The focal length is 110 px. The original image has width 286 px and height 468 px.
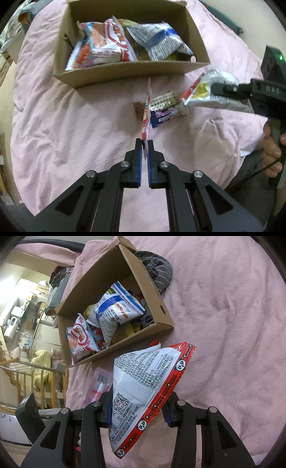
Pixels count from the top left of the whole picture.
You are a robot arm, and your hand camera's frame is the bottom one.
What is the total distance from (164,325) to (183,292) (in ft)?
0.37

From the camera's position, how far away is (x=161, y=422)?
0.542 feet

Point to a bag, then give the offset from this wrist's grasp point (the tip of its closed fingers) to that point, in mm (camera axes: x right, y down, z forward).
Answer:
(143, 387), offset (2, -14, -58)

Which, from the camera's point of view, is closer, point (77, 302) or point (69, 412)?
point (69, 412)

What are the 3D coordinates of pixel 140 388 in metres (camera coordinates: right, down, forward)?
(0.002, 0.022, 0.072)

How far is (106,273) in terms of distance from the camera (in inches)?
7.74

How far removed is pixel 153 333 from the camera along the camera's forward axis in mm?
180

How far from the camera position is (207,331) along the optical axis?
153mm

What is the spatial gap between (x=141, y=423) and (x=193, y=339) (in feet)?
0.50

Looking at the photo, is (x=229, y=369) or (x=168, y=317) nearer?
(x=229, y=369)

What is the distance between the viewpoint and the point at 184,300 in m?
0.19

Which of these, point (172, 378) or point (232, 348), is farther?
point (232, 348)

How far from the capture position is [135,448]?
0.576 feet

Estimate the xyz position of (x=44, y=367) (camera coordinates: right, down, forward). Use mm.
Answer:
(-1291, 174, 1098)

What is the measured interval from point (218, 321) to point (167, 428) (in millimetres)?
203

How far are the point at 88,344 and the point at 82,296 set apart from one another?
14.7 centimetres

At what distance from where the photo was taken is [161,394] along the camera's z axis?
6.7 cm

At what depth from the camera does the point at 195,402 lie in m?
0.14
